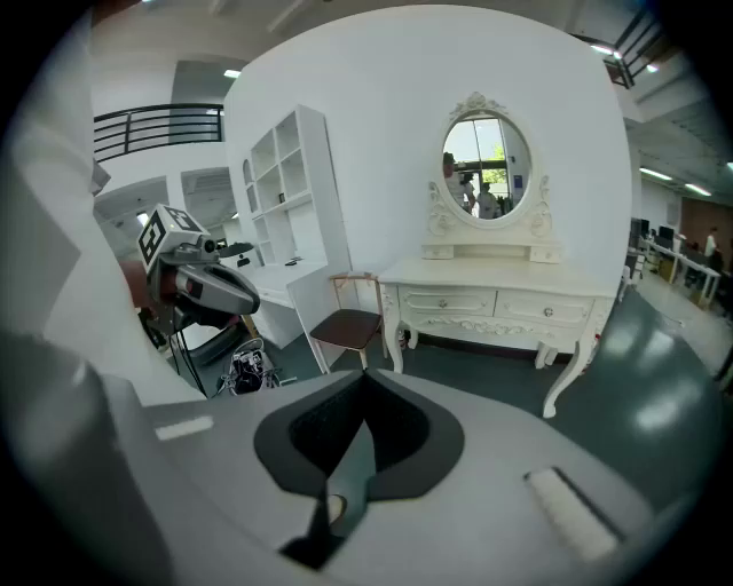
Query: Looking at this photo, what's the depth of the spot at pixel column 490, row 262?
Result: 741 millimetres
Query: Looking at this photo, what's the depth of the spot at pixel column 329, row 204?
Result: 1218 millimetres
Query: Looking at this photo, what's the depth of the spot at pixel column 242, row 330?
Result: 1911 millimetres
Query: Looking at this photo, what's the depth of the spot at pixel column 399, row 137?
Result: 854 millimetres
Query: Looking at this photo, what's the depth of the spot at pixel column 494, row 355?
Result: 1124 millimetres
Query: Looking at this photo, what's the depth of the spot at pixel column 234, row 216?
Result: 2261 millimetres
